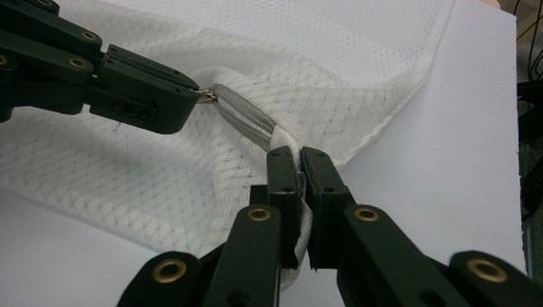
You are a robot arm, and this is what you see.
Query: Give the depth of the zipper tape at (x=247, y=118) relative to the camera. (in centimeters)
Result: Approx. 13.0 centimeters.
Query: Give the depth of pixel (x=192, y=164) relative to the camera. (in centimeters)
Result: Approx. 16.7 centimeters.
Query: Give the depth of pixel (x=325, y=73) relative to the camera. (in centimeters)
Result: Approx. 21.6 centimeters.
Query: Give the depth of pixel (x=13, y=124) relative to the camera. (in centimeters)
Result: Approx. 16.2 centimeters.
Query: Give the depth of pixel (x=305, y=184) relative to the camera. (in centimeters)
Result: Approx. 8.9 centimeters.
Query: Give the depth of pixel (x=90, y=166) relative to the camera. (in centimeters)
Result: Approx. 15.6 centimeters.
